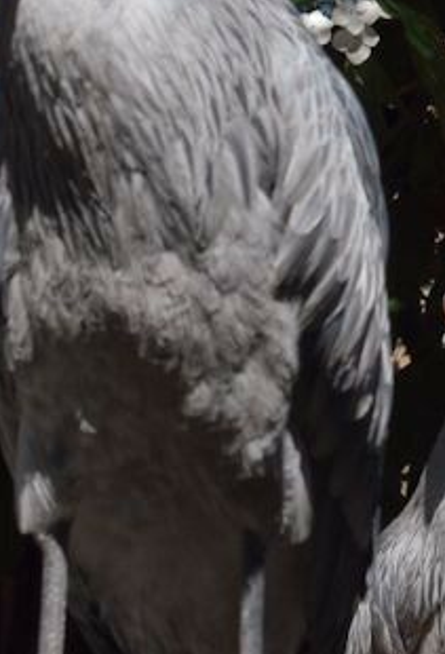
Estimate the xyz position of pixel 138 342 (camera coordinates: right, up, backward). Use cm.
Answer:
(-9, -2, -446)

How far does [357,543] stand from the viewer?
5061 millimetres

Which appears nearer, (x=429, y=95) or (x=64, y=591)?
(x=64, y=591)

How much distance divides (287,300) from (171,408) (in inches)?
6.6

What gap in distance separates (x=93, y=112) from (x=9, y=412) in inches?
22.2

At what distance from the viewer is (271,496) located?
470 centimetres

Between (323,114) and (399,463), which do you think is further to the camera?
(399,463)

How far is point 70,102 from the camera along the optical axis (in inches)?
172

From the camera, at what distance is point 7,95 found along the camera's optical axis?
4.53m

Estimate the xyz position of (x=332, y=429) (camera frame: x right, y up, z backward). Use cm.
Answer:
(12, -11, -486)

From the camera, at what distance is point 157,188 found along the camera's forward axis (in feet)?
14.4

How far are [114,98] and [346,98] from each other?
0.57 m

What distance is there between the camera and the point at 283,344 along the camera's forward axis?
456cm

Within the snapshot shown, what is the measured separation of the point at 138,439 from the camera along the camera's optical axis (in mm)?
4613

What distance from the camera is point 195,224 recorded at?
441cm

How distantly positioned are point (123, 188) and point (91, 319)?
153mm

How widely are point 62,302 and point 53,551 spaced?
40 centimetres

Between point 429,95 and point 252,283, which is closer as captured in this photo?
point 252,283

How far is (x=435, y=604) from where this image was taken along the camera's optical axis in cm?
557

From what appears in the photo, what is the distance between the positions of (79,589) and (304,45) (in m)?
0.79

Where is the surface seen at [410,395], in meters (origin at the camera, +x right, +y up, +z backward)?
(0.29, -0.11, -6.87)
